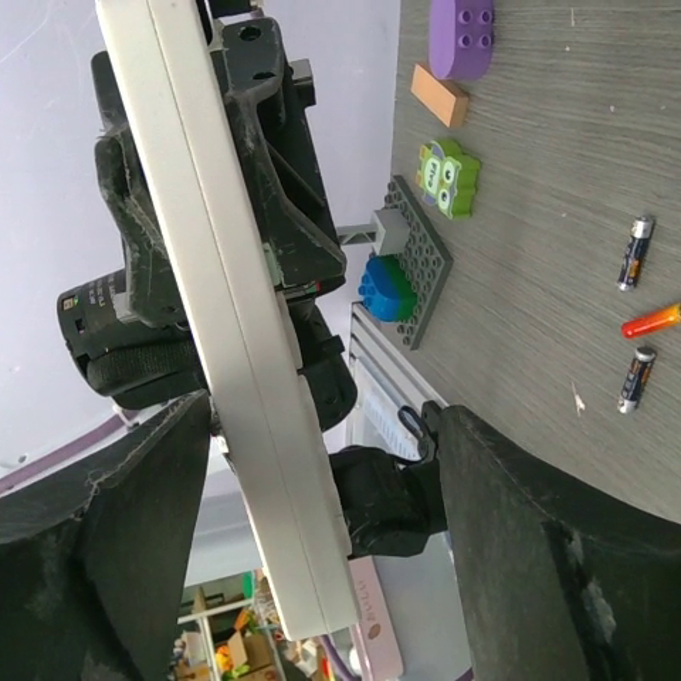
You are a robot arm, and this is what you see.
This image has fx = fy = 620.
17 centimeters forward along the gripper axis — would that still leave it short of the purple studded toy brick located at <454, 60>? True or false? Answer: true
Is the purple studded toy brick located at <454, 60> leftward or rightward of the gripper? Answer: right
